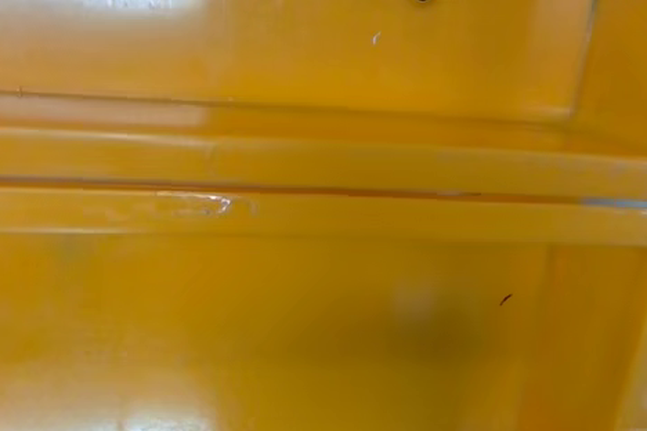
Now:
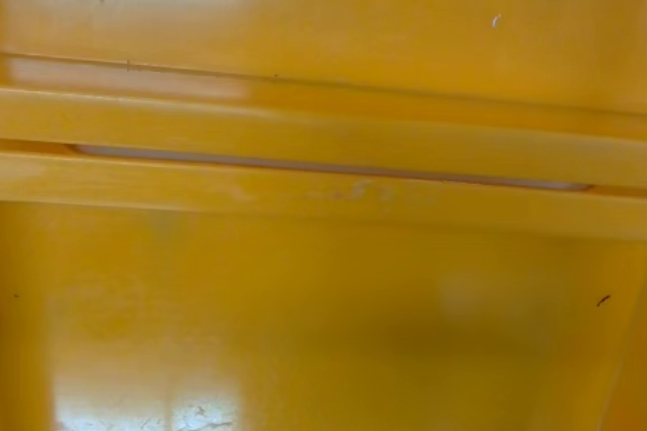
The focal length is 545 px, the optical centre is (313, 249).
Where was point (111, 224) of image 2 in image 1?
[15, 247]
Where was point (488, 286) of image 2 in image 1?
[392, 291]
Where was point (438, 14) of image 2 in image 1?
[320, 34]
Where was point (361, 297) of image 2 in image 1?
[269, 307]
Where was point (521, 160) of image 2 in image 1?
[382, 171]
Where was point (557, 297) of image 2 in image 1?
[461, 298]
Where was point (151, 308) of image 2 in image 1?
[62, 327]
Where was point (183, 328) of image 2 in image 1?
[95, 345]
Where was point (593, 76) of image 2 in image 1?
[474, 87]
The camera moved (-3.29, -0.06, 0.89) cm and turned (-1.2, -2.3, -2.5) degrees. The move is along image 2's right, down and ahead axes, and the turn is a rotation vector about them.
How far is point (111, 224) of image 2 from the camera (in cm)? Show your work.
In image 1: (15, 247)
Lens distortion: small
With the camera's turn undone = (15, 247) rotated by (1.2, 2.3, 2.5) degrees = (43, 223)
Parallax in x = 43 − 111 = -68 px
Pixels from centre = 43 − 313 = -270 px
Depth = (focal length × move right − pixels from centre × move ahead) / parallax = (545 × (-3.29) − (-270) × 0.89) / (-68) = (-1793.05 − (-240.3)) / (-68) = -1552.75 / (-68) = 22.8 cm
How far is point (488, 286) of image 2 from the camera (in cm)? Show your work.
In image 1: (392, 291)
Lens distortion: small
With the camera's turn undone = (392, 291) rotated by (1.2, 2.3, 2.5) degrees = (413, 284)
Parallax in x = 413 − 488 = -75 px
Pixels from centre = 413 − 313 = 100 px
Depth = (focal length × move right − pixels from centre × move ahead) / parallax = (545 × (-3.29) − 100 × 0.89) / (-75) = (-1793.05 − 89) / (-75) = -1882.05 / (-75) = 25.1 cm
